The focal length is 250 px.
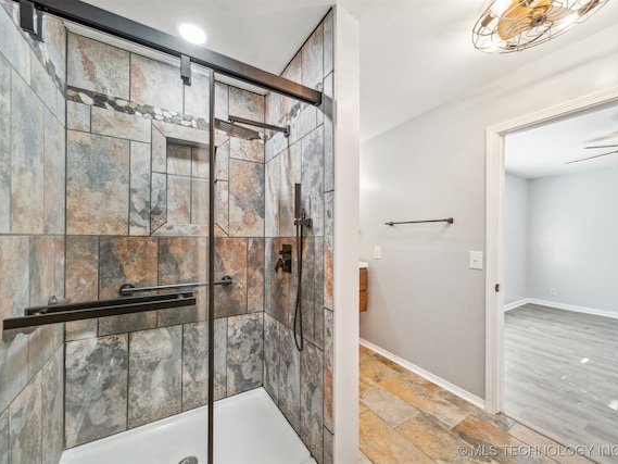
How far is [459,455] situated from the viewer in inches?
57.9

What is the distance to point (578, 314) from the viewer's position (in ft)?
14.3

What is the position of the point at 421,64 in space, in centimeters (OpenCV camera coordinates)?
(79, -117, 174)

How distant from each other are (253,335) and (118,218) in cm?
127

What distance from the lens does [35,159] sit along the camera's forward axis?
1059 mm

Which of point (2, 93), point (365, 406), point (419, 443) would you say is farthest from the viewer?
point (365, 406)

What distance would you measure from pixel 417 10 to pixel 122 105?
1.67 metres

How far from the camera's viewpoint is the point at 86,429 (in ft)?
4.63

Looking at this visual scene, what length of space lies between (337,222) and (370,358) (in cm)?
205

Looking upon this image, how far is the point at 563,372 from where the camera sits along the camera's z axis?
7.96 ft

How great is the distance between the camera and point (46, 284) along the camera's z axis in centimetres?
112

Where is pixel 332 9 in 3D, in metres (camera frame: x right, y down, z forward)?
(0.13, -1.18, 1.32)

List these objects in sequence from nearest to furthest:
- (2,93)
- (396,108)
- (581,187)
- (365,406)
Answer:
(2,93)
(365,406)
(396,108)
(581,187)

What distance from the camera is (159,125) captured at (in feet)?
4.60

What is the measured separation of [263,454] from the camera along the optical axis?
1481mm

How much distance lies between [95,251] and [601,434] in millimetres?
3298

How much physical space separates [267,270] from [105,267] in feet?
3.37

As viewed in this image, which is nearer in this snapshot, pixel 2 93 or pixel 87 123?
pixel 2 93

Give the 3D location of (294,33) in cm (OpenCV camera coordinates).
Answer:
(-8, -118, 148)

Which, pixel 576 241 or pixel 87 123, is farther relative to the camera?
pixel 576 241

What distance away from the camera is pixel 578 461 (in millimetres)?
1431

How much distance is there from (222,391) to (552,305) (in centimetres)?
610

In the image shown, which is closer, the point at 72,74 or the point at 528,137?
the point at 72,74
